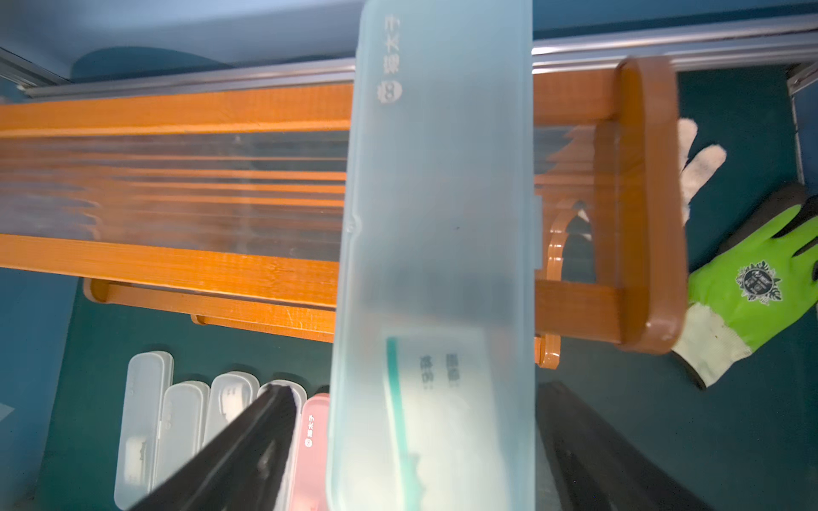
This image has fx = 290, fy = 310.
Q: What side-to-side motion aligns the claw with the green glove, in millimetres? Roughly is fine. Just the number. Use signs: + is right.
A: +366
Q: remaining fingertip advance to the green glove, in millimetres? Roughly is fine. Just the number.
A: 200
